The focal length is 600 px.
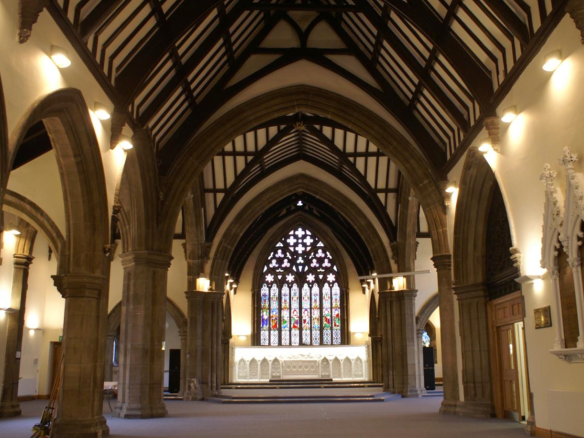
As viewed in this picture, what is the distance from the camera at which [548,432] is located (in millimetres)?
6935

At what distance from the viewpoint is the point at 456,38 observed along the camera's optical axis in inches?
334

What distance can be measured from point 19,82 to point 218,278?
12.0 m

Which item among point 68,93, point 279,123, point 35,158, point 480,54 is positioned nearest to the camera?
point 68,93

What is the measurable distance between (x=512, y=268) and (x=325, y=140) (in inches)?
293

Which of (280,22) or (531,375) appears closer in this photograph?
(531,375)

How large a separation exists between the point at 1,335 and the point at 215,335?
6477 millimetres

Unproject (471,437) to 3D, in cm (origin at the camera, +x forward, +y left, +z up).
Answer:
(738, -222, -270)

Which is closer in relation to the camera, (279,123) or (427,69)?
(427,69)

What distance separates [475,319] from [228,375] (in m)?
13.5

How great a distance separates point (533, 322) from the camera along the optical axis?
7.37 m

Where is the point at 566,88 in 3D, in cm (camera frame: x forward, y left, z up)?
(620, -286, 137)

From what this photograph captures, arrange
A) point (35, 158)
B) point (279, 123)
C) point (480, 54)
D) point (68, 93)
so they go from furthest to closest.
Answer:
point (279, 123)
point (35, 158)
point (480, 54)
point (68, 93)

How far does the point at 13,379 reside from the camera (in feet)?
38.4

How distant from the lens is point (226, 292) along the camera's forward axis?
22652 millimetres

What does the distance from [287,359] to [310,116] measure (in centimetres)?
1022

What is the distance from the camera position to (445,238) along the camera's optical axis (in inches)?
435

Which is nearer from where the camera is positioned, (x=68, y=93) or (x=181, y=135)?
(x=68, y=93)

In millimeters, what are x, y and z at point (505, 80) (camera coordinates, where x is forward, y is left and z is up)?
(7705, -2758, 1791)

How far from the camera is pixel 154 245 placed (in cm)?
1104

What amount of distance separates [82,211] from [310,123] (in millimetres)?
7475

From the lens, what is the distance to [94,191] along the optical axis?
8132mm

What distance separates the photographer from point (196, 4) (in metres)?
8.67
